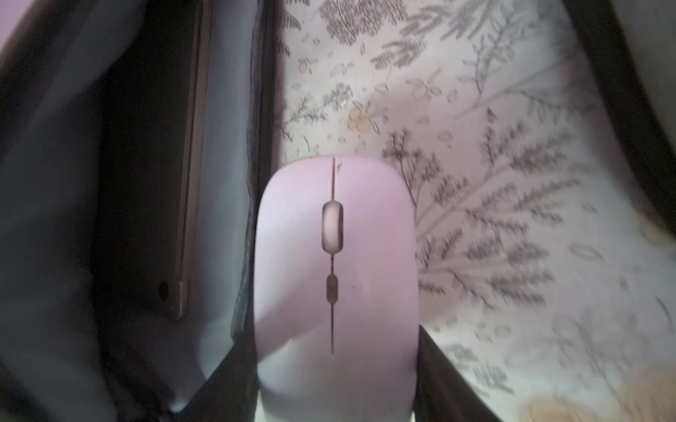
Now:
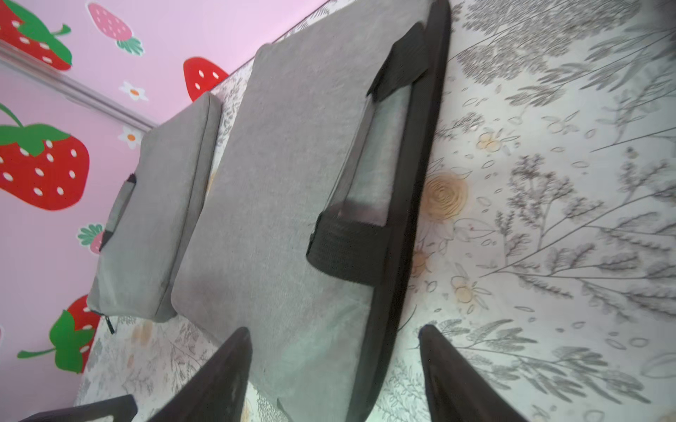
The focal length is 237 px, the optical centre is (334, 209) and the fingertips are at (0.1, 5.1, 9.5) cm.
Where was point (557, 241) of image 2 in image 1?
[428, 230]
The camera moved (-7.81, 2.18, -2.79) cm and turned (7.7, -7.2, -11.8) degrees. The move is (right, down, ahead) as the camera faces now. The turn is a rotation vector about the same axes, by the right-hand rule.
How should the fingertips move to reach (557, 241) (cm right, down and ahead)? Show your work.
In image 1: (428, 230)
Lens distortion: small
Corrected for the turn = (428, 230) rotated by (-7.7, 7.2, 11.8) degrees = (457, 289)
Shift in x = 457 − 557 = -100 px
Pixels from centre = 457 − 334 = 123 px
Depth = (focal length × move right − pixels from centre × move ahead) ÷ shift = (237 × (-7.81) − 123 × (-2.79)) ÷ (-100) = (-1850.97 − (-343.17)) ÷ (-100) = -1507.8 ÷ (-100) = 15.1 cm
Right of the camera ≈ 14.3 cm
Down from the camera ≈ 1.9 cm
Offset = (right, down, depth) − fingertips = (14.3, 1.9, 15.1) − (0.1, 5.1, 9.5) = (14.2, -3.2, 5.6) cm
Would the fingertips close on that exact spot? no
